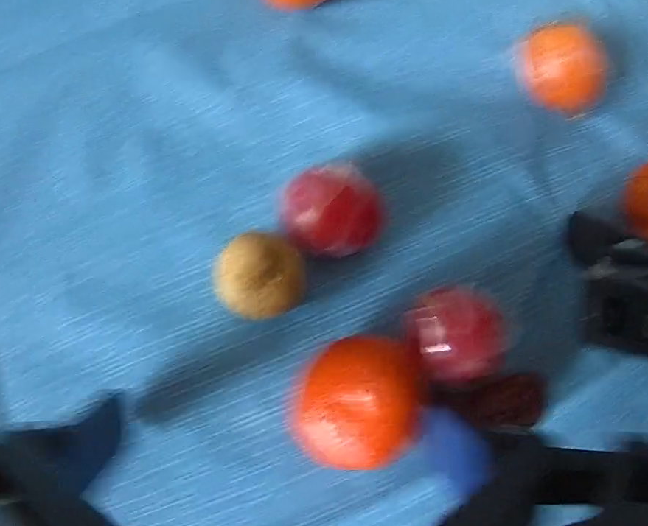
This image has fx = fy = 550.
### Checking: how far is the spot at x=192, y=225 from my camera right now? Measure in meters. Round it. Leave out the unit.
0.18

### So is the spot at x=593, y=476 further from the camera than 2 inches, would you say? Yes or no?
Yes.

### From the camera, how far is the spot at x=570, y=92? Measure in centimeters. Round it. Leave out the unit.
20

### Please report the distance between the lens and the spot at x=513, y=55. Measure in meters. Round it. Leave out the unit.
0.22

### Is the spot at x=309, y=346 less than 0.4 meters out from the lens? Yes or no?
Yes.

